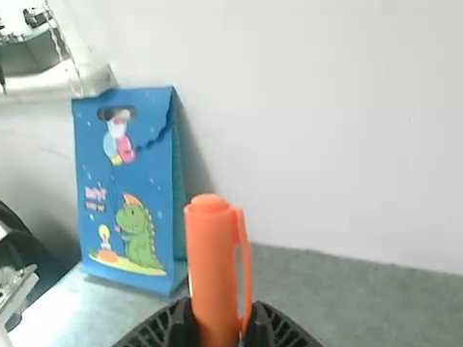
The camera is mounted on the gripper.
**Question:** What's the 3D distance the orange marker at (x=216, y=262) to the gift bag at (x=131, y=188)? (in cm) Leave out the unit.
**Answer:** 51.9

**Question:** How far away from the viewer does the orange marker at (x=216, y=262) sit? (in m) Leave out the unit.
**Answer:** 0.110

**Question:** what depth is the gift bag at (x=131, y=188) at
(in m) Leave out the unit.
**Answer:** 0.600

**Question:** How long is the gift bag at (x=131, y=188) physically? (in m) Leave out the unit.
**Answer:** 0.275

